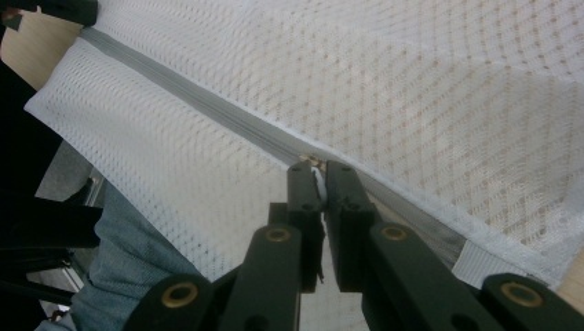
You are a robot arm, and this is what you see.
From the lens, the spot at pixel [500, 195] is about 5.0 inches away.
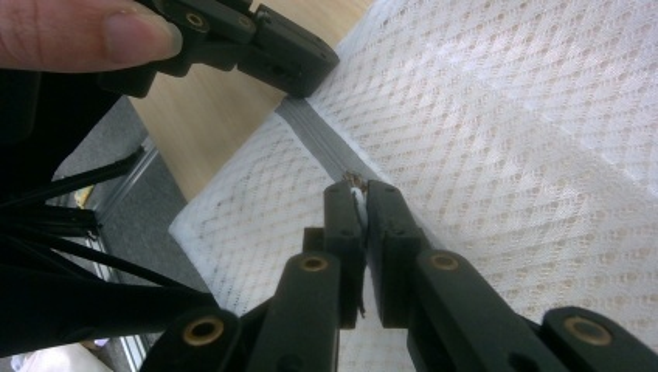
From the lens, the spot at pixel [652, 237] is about 4.0 inches away.
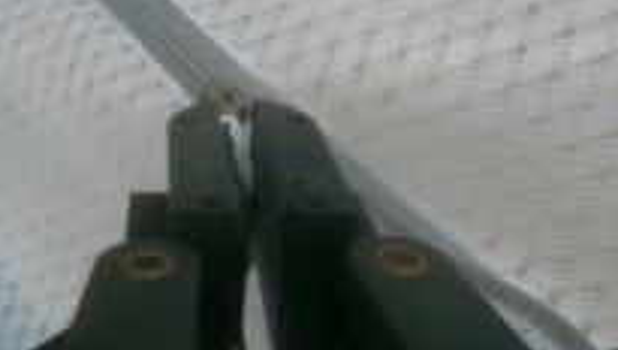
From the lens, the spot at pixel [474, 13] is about 5.8 inches away.
